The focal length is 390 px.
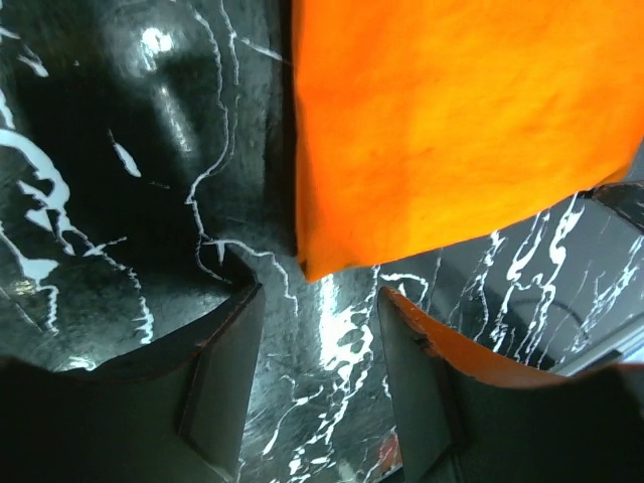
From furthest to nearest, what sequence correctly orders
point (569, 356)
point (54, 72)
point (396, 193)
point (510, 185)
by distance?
point (569, 356) → point (510, 185) → point (396, 193) → point (54, 72)

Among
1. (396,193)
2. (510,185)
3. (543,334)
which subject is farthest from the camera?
(543,334)

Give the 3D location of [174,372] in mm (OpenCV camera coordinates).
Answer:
(-26, 22, 67)

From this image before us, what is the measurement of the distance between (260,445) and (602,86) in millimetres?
238

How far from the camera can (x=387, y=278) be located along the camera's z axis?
18.9 centimetres

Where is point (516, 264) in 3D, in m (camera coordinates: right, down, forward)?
(0.123, 0.012, 0.248)

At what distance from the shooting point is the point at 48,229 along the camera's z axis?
0.104 metres

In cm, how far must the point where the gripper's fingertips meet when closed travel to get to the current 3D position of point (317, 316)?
3.0

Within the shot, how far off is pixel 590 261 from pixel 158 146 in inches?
12.91

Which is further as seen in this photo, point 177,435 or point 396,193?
point 396,193

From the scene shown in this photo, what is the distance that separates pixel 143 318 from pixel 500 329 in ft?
0.814

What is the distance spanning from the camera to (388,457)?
11.92 inches

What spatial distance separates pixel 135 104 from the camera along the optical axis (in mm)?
100

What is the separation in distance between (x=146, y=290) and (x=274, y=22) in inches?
3.56

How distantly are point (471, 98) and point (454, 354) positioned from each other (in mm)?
93

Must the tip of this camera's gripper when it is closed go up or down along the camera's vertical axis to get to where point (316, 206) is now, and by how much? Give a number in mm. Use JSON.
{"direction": "up", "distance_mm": 31}

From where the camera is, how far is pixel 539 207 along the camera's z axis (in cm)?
18.1

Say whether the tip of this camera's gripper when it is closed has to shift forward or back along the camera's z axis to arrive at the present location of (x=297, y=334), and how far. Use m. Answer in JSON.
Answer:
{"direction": "forward", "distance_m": 0.027}

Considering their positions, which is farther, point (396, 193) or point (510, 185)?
point (510, 185)

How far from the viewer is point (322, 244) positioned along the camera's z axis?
13.2 cm

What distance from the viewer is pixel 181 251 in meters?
0.127

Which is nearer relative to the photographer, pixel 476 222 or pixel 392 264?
pixel 476 222

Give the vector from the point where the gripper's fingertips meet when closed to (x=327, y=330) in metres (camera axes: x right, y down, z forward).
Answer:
(0.004, 0.021, 0.036)

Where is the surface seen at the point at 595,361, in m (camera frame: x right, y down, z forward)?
(0.333, 0.143, 0.475)

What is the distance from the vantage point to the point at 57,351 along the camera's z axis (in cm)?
12.3

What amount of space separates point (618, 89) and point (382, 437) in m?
0.250

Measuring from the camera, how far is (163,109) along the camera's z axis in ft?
0.341
